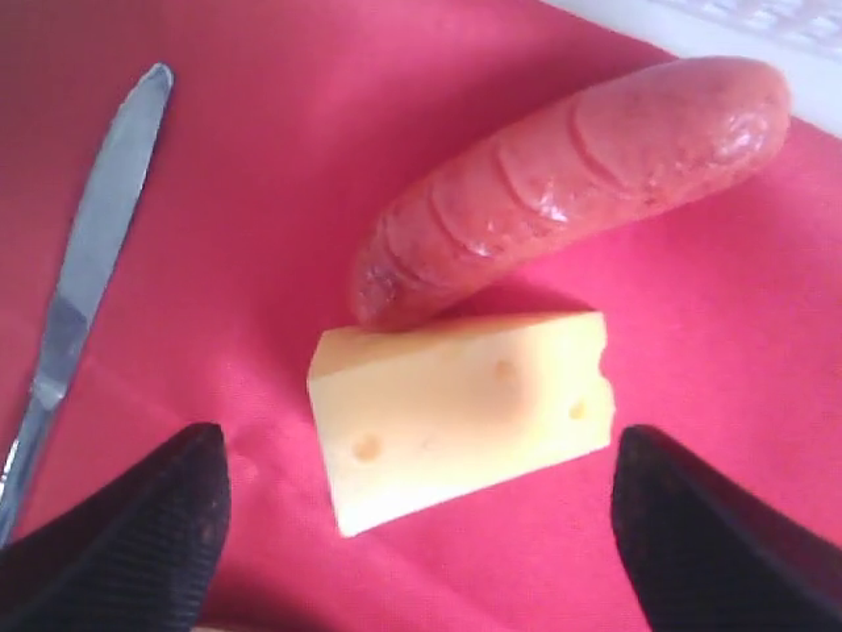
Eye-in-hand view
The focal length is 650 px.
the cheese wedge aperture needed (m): 0.035
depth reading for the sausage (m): 0.124
